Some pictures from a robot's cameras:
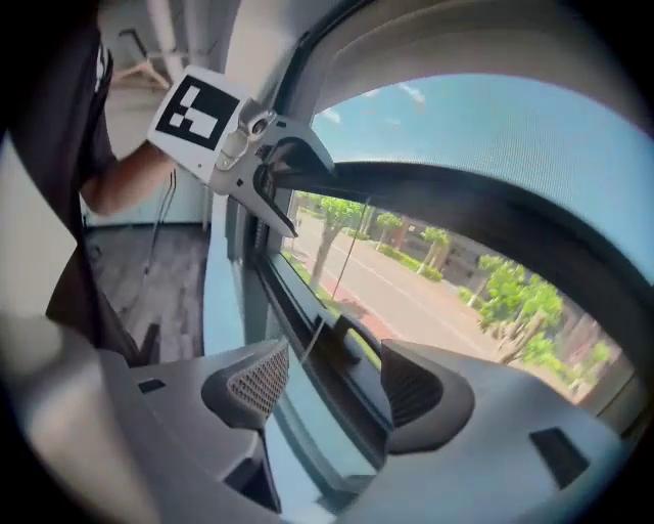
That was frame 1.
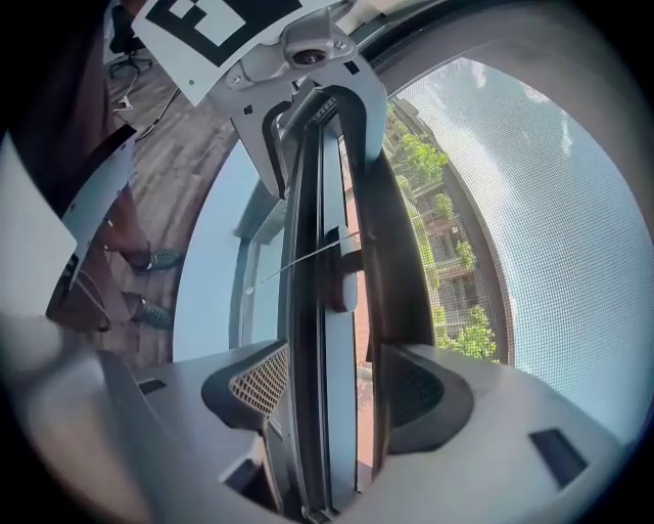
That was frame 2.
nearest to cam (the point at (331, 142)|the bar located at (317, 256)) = the bar located at (317, 256)
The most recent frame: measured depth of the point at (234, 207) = 0.935 m
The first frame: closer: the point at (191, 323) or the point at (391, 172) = the point at (391, 172)
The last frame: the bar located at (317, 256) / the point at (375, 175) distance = 0.116 m
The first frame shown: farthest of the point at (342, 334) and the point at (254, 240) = the point at (254, 240)
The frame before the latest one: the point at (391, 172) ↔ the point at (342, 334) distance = 0.234 m
